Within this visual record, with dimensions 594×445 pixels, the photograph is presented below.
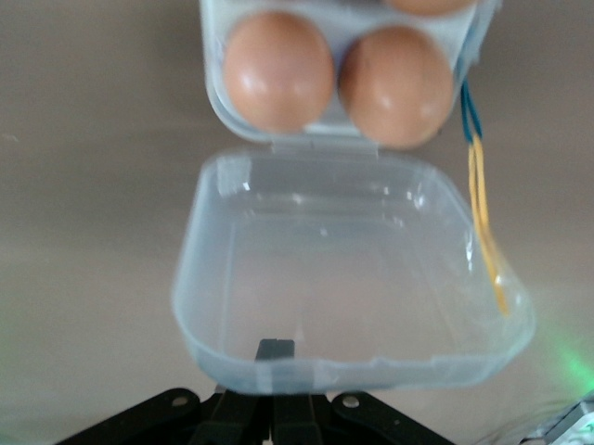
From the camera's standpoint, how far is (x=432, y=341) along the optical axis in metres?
0.303

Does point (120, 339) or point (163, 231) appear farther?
point (120, 339)

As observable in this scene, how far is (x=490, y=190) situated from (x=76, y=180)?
0.257 metres

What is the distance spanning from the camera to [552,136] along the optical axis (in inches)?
8.28

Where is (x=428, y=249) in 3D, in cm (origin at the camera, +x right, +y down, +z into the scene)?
(9.3, 1.7, 26.0)

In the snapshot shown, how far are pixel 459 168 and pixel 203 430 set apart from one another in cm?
19.8

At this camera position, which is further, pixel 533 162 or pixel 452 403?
pixel 452 403

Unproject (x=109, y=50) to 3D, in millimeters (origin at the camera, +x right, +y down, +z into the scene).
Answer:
(-87, -80, 163)

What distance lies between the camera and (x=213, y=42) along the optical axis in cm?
13.1

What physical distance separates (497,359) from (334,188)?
7.87 inches

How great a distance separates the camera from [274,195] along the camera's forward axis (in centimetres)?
22.4

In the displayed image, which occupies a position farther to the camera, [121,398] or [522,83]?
[121,398]

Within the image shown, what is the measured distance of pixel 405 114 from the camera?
0.136 m

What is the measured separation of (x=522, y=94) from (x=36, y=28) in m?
0.236

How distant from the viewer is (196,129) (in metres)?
0.192

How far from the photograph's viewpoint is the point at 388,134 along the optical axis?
0.141m

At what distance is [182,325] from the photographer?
24.0cm

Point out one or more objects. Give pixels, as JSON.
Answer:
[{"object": "clear lid", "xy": [352, 278]}]
